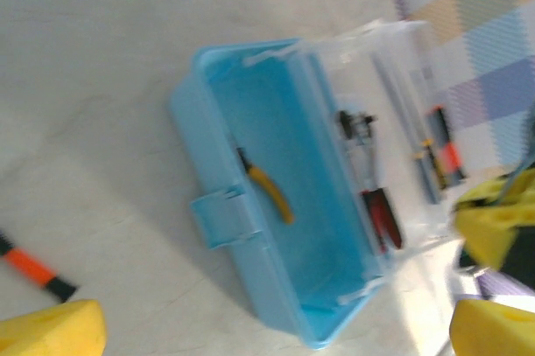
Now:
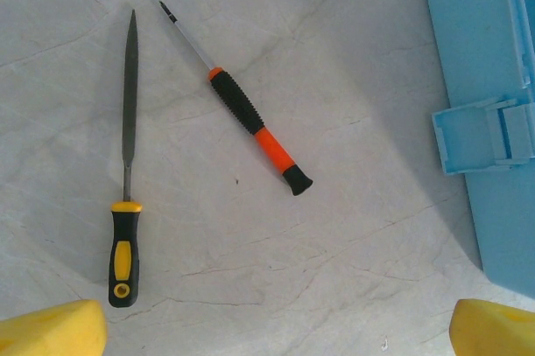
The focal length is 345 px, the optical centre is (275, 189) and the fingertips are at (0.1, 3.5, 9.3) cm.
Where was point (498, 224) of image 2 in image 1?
[255, 282]
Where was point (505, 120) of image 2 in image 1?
[233, 206]
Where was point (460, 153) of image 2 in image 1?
[216, 231]
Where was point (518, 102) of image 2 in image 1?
[237, 193]
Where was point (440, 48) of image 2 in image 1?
[187, 149]
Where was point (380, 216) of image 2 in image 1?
[158, 299]
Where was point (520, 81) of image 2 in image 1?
[233, 179]
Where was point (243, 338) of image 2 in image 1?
out of view
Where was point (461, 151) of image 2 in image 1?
[216, 230]
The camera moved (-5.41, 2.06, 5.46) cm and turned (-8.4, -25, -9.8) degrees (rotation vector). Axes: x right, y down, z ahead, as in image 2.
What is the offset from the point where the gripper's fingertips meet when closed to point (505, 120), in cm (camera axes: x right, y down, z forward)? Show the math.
In image 1: (233, 206)
Lens distortion: small
Without the rotation = (233, 206) rotated by (8.4, 25, 9.8) degrees = (389, 160)
Disparity in x = 389 - 505 = -116 px
Pixels from centre = 389 - 275 = 114 px
Depth = (focal length × move right - pixels from centre × move ahead) / disparity = (345 × (-5.41) - 114 × 5.46) / (-116) = (-1866.45 - 622.44) / (-116) = -2488.89 / (-116) = 21.5 cm
Right of the camera ≈ 14.6 cm
Down from the camera ≈ -4.4 cm
From the fingertips = (right, down, depth) - fingertips = (14.6, -4.4, 21.5) - (0.1, 3.5, 9.3) = (14.5, -7.9, 12.2) cm
Between the fingers? no
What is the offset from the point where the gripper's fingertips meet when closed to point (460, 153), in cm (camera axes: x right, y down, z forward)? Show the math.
In image 1: (216, 231)
Lens distortion: small
Without the rotation = (216, 231) rotated by (8.4, 25, 9.8) degrees = (367, 182)
Disparity in x = 367 - 460 = -93 px
Pixels from centre = 367 - 275 = 92 px
Depth = (focal length × move right - pixels from centre × move ahead) / disparity = (345 × (-5.41) - 92 × 5.46) / (-93) = (-1866.45 - 502.32) / (-93) = -2368.77 / (-93) = 25.5 cm
Right of the camera = (x - centre x) × depth / focal length = (460 - 275) × 25.5 / 345 = 13.7 cm
Down from the camera = (y - centre y) × depth / focal length = (153 - 189) × 25.5 / 345 = -2.7 cm
From the fingertips = (right, down, depth) - fingertips = (13.7, -2.7, 25.5) - (0.1, 3.5, 9.3) = (13.6, -6.2, 16.2) cm
Between the fingers? no
